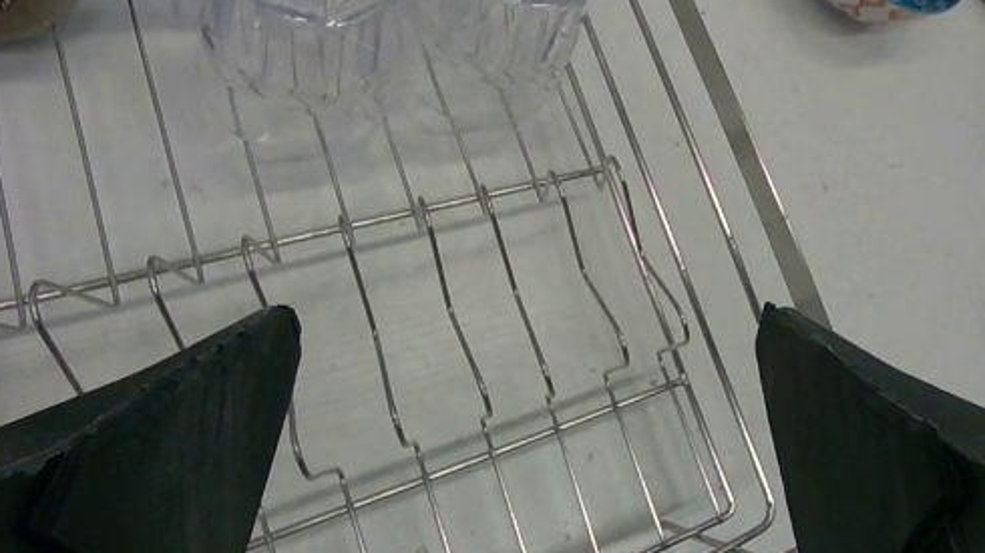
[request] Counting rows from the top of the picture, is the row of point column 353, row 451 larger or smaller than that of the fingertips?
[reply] The row number is larger for point column 353, row 451.
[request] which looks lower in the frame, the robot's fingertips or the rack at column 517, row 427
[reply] In the frame, the rack at column 517, row 427 appears lower than the robot's fingertips.
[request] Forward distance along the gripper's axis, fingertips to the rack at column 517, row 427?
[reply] About 3.5 inches along the axis.
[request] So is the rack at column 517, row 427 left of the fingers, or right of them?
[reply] I'd say left.
